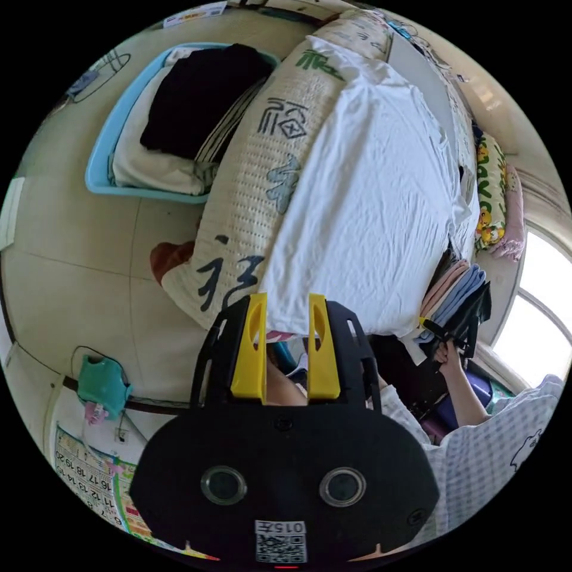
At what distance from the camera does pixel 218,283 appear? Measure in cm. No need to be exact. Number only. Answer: 15
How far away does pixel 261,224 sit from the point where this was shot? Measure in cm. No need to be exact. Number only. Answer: 14
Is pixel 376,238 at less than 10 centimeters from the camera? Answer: no
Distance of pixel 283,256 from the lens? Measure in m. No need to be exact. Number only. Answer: 0.16
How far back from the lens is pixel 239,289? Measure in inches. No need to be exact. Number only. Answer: 6
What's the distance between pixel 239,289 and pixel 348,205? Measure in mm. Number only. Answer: 144
